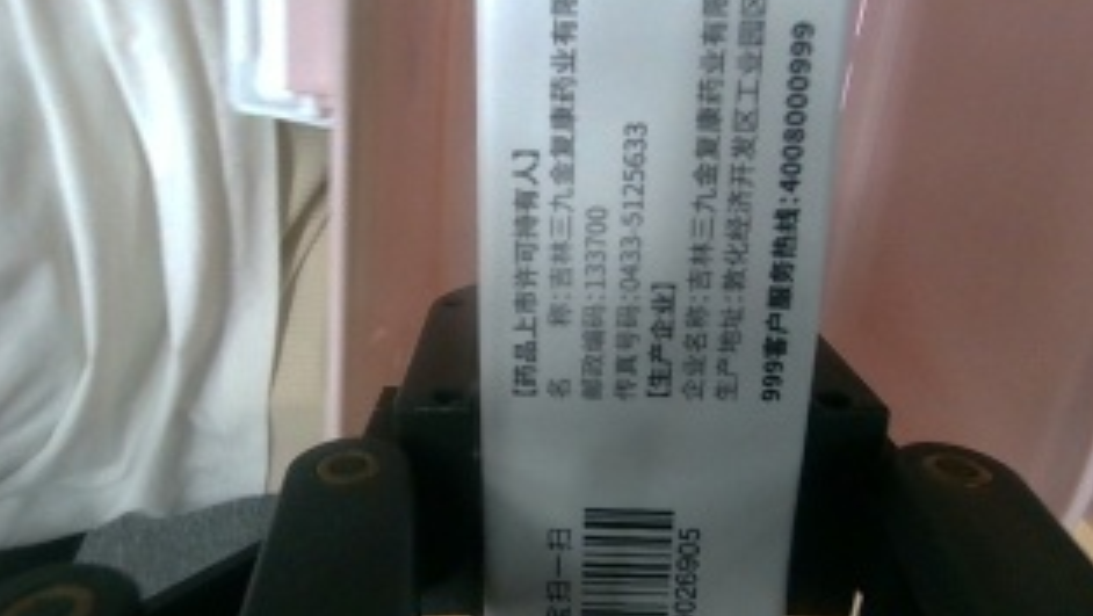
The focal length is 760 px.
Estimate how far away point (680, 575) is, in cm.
7.6
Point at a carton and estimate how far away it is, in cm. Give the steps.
Pixel: (638, 245)
Edges: (478, 313), (816, 313)
Size in pixels = 816 - 478 = 338 px
Real size ≈ 3.0 cm
Distance = focal length · real size / size in pixels = 760 · 3.0 / 338 = 6.7 cm
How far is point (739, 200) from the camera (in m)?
0.065
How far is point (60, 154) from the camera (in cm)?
25.7
